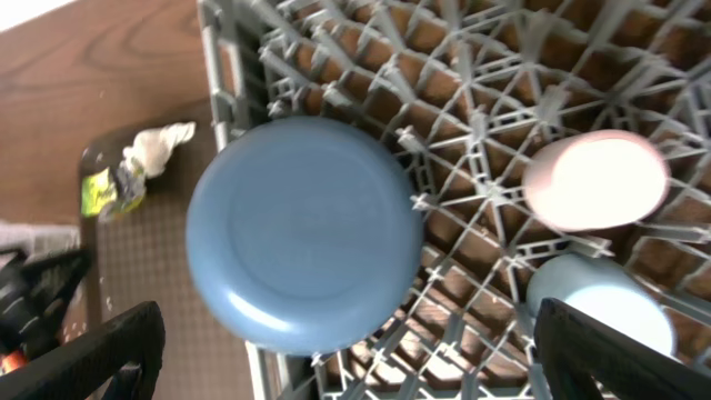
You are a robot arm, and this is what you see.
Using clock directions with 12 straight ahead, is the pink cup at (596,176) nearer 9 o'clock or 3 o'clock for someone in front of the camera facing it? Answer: 9 o'clock
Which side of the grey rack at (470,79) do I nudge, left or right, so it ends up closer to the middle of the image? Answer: right
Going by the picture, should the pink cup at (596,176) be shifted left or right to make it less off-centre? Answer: left
